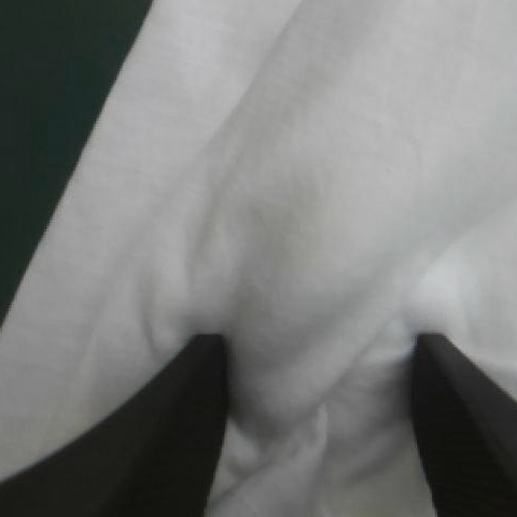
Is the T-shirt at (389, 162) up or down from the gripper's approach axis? Up
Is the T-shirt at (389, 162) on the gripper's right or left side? Right
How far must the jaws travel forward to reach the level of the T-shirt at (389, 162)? About 1 centimeter
